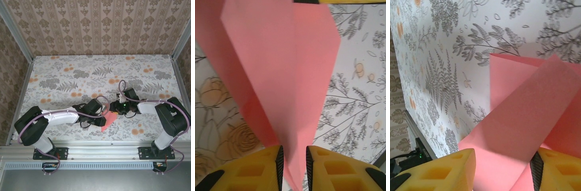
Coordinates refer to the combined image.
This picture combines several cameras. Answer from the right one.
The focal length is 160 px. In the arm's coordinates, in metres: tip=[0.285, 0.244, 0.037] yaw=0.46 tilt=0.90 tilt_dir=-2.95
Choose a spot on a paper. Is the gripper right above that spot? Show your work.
Paper: pixel (540, 119)
Where the gripper would land: (504, 154)
Offset right in the picture: about 0.017 m
Offset up in the picture: about 0.024 m
Picture right, in the arm's axes = (cos(yaw), sin(yaw)) = (cos(0.46), sin(0.46)) = (0.896, 0.444)
Picture up, in the arm's axes = (-sin(yaw), cos(yaw)) = (-0.444, 0.896)
Move = offset right * picture right + offset up * picture up = 0.017 * (0.896, 0.444) + 0.024 * (-0.444, 0.896) = (0.005, 0.029) m
Target = tip + move = (0.285, 0.244) + (0.005, 0.029) = (0.290, 0.273) m
Distance to move = sqrt(0.005^2 + 0.029^2) = 0.029 m
Lined up (within 0.02 m)? 0.029 >= 0.02, so no
